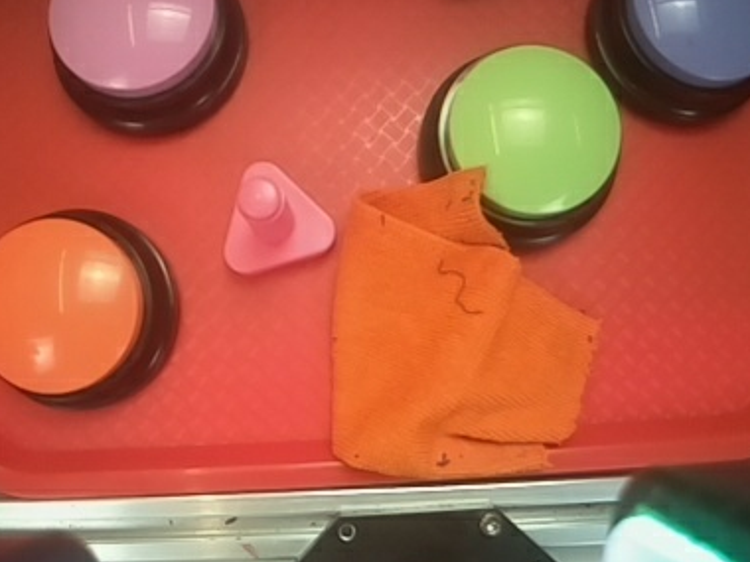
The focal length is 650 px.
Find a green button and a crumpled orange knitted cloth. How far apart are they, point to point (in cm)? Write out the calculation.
Green button: pixel (535, 129), depth ≈ 26.1 cm
Crumpled orange knitted cloth: pixel (441, 342), depth ≈ 26.6 cm
Gap across the image ≈ 9.4 cm
Depth gap = 26.6 - 26.1 = 0.5 cm
Total distance = √(gap across the image² + depth gap²) = √(9.4² + 0.5²) = 9.4 cm
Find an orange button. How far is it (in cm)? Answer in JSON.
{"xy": [62, 304], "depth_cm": 25.4}
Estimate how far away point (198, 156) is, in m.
0.293
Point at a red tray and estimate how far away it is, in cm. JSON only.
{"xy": [699, 251], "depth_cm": 29.7}
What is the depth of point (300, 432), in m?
0.288
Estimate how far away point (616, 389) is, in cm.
29.1
